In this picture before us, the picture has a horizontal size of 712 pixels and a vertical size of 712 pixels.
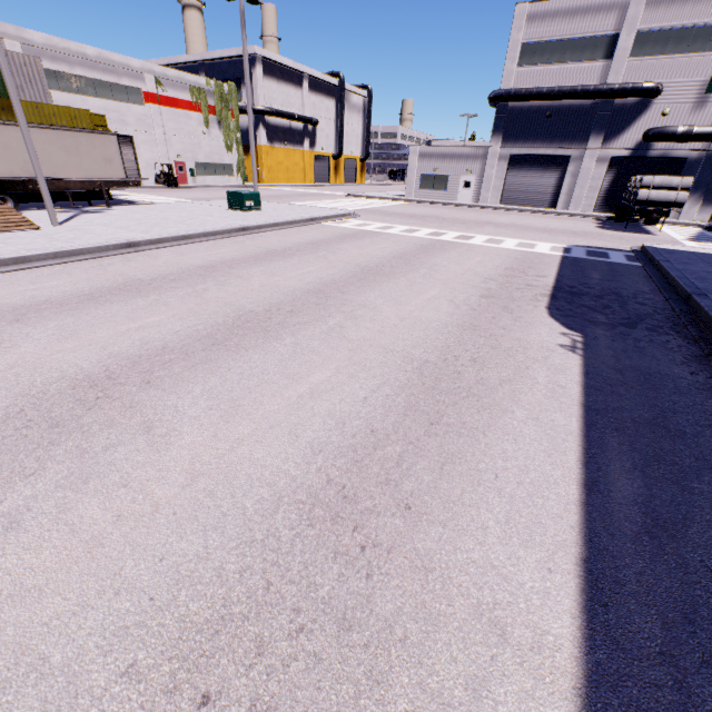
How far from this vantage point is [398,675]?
2.12m

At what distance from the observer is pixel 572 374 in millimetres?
5523

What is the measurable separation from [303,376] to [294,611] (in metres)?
3.07

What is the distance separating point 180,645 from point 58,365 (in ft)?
15.0

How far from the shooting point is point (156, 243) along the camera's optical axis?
484 inches

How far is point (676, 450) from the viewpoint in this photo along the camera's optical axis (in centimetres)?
405

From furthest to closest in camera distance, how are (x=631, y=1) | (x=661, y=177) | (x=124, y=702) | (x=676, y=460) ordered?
(x=631, y=1) → (x=661, y=177) → (x=676, y=460) → (x=124, y=702)

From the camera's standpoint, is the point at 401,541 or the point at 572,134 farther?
the point at 572,134

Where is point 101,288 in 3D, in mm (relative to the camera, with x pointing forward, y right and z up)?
(8109, -5791, 1533)

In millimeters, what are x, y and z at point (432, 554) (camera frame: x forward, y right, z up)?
(2801, 600, -1562)

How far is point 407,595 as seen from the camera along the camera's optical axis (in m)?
2.52

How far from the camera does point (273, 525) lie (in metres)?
2.96

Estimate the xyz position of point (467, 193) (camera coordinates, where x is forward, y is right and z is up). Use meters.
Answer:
(36.06, 11.33, 16.51)

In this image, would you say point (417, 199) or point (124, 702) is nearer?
point (124, 702)

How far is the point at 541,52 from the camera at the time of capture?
96.6 feet

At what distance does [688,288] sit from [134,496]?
1274 cm

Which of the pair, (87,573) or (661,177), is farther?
(661,177)

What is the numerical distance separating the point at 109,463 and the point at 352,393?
108 inches

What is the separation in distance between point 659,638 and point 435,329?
5.11m

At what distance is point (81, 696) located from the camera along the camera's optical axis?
1.97 m

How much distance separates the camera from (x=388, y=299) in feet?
27.3

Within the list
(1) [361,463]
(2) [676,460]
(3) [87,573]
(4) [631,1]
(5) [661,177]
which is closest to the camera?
(3) [87,573]

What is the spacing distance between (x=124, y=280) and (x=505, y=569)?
9.70m
